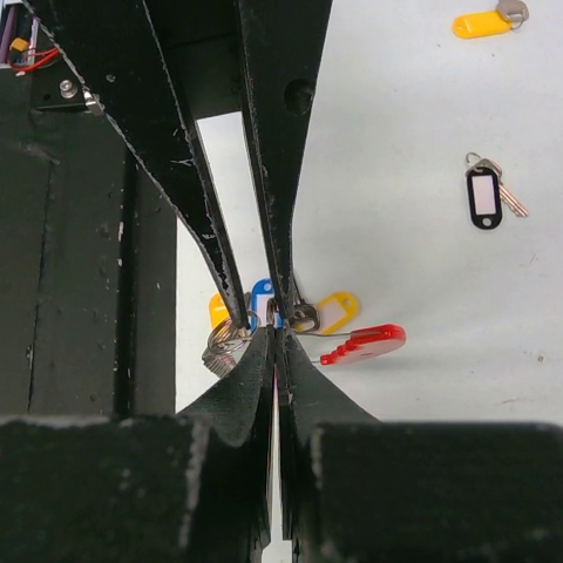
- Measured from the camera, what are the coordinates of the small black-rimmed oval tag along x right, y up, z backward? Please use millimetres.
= (148, 64, -331)
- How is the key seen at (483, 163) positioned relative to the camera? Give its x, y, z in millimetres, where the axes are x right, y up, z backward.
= (151, 89, -337)
